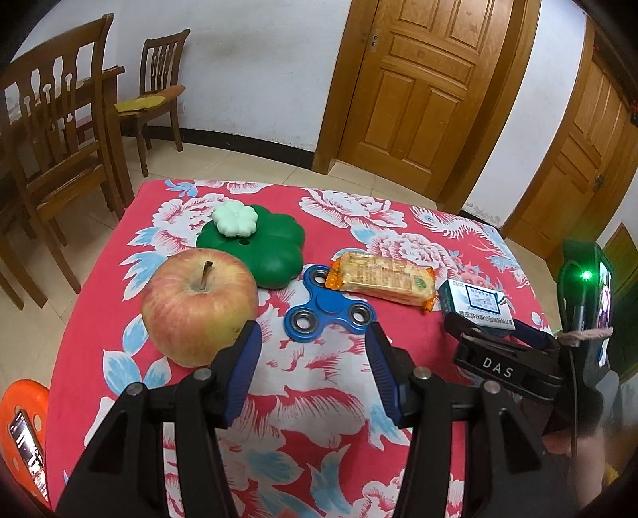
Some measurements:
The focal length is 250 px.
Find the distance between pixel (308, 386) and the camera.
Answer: The depth is 14.9 cm.
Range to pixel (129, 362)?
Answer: About 12.8 cm from the camera.
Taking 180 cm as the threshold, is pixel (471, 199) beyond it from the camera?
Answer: nope
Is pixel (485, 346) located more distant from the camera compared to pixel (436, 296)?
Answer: nope
